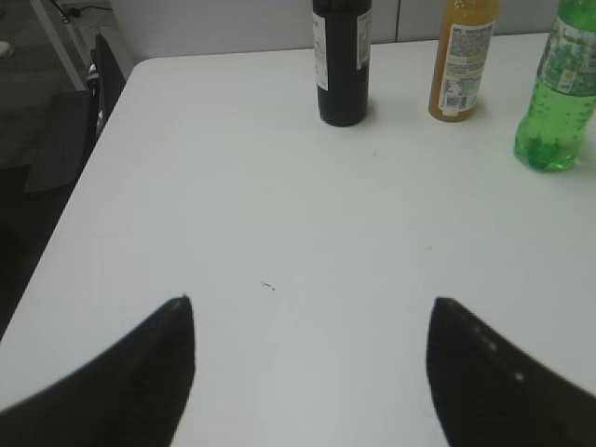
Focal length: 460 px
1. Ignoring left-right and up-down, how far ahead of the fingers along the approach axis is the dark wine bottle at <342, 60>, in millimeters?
396 millimeters forward.
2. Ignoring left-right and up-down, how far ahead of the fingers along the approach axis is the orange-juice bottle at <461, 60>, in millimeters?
380 millimeters forward.
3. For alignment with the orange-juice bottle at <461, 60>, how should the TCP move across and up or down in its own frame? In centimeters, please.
Move 16 centimeters right and 5 centimeters up.
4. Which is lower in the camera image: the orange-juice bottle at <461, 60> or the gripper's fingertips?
The gripper's fingertips are lower in the camera image.
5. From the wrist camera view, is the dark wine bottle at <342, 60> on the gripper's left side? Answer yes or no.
No.
